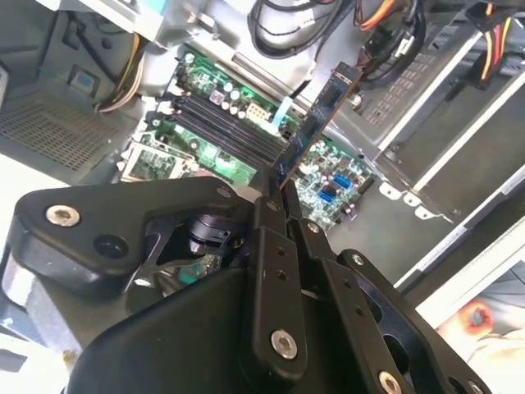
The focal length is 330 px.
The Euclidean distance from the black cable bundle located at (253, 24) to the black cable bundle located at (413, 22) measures 139 millimeters.
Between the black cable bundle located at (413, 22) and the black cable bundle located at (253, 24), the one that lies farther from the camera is the black cable bundle located at (253, 24).
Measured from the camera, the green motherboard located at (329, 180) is 366 millimeters away.
